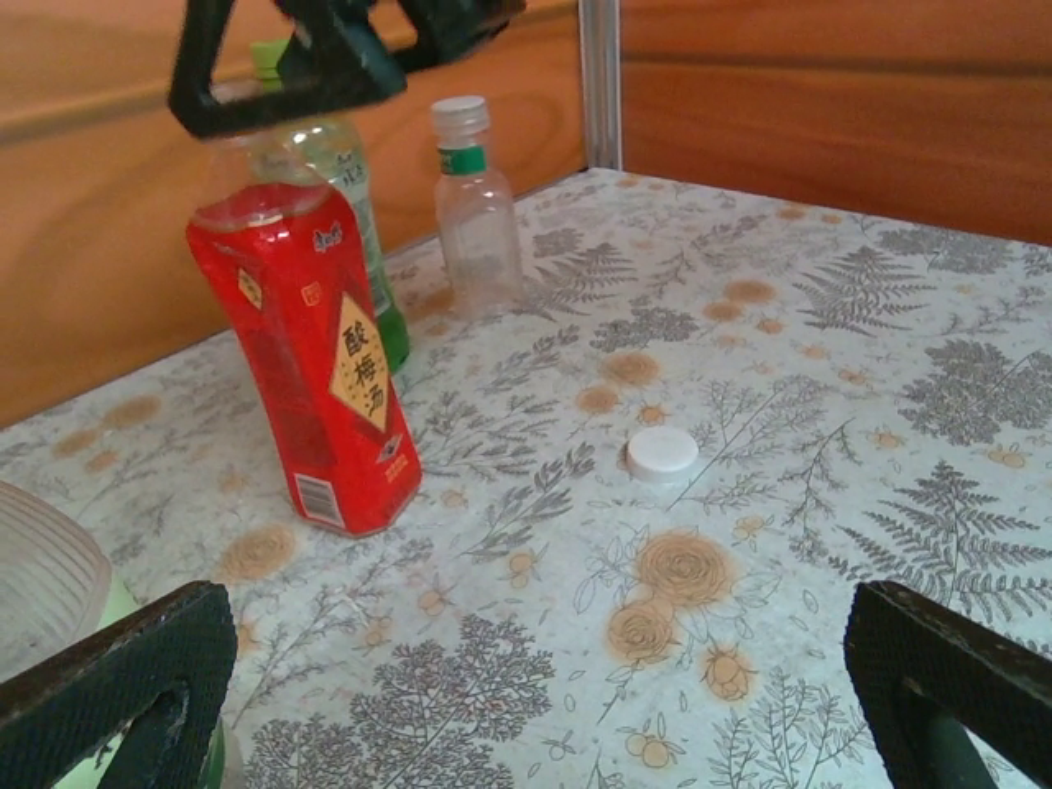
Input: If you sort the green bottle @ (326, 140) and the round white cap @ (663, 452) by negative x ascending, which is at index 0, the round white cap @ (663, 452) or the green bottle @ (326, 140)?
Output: the round white cap
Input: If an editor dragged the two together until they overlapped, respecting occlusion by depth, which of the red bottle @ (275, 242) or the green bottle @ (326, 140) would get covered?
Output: the green bottle
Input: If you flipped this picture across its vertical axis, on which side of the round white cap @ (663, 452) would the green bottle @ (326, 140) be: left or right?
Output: right
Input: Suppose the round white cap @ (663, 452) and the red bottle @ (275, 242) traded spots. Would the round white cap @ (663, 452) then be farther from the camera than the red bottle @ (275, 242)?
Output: no
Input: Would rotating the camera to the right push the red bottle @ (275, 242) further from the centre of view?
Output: yes
